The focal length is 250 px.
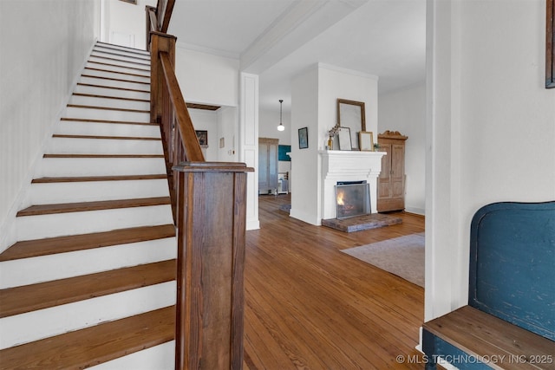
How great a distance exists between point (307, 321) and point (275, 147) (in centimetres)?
761

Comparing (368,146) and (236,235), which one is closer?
(236,235)

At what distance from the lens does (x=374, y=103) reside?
526cm

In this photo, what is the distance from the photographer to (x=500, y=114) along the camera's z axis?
4.02ft

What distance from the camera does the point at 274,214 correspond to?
567cm

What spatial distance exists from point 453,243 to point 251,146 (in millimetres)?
3508

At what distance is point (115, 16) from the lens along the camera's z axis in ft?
20.2

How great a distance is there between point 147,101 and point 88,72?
1.01 m

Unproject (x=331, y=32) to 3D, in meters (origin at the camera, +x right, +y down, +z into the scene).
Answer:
(0.74, -2.07, 3.43)

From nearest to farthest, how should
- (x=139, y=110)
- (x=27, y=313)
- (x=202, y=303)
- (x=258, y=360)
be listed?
1. (x=202, y=303)
2. (x=27, y=313)
3. (x=258, y=360)
4. (x=139, y=110)

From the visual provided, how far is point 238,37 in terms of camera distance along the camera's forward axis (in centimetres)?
379

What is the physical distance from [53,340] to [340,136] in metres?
4.56

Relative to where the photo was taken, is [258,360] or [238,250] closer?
[238,250]

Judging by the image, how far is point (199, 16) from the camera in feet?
10.8

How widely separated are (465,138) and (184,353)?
165cm

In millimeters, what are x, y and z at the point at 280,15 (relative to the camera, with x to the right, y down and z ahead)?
(38, -2156, 3203)

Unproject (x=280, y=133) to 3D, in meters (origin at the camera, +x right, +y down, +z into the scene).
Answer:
(0.11, -1.93, 9.54)

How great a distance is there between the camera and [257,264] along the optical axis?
2783 millimetres

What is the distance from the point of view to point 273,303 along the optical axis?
2.00 m

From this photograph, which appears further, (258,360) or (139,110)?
(139,110)

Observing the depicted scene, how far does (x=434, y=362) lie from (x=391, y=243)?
248 centimetres

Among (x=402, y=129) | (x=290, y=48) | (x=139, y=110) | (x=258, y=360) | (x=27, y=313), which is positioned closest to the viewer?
(x=27, y=313)

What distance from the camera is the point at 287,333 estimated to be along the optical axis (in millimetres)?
1653
